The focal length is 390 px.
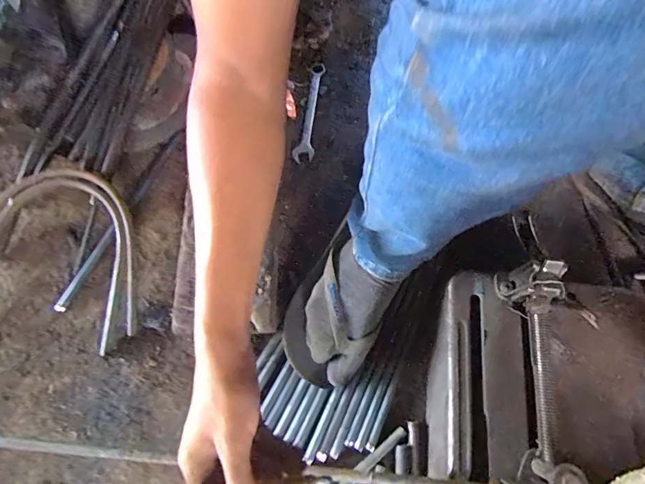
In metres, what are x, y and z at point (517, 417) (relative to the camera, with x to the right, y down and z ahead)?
(0.216, 0.193, 0.415)

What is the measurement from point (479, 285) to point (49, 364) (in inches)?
21.95

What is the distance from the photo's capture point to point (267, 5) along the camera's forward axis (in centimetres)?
26.9

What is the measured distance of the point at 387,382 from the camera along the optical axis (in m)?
0.482

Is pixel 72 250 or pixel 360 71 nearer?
pixel 72 250

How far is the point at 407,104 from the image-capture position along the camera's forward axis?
0.156 m

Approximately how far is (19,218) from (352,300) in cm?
49.2

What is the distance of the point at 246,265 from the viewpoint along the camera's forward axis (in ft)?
1.077

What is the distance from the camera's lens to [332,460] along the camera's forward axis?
45.5cm

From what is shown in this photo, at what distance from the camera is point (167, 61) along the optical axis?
2.060 ft

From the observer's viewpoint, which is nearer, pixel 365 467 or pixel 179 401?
pixel 365 467

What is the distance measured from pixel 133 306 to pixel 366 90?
0.513 metres

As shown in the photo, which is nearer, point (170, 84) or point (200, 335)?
point (200, 335)

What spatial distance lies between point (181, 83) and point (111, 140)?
134 mm

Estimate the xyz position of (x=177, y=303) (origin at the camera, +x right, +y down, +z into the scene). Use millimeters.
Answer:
(-174, 75, 475)

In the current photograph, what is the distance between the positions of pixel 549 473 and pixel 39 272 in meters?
0.671

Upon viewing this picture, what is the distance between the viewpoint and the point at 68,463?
47.2cm

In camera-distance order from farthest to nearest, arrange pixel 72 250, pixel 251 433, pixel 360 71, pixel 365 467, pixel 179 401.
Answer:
pixel 360 71 → pixel 72 250 → pixel 179 401 → pixel 365 467 → pixel 251 433

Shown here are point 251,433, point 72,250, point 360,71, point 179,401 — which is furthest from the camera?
point 360,71

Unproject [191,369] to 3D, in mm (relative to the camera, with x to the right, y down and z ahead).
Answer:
(-169, 166, 507)

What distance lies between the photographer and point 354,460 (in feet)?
1.493

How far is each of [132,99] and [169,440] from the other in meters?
0.489

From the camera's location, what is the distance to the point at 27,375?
1.681 ft
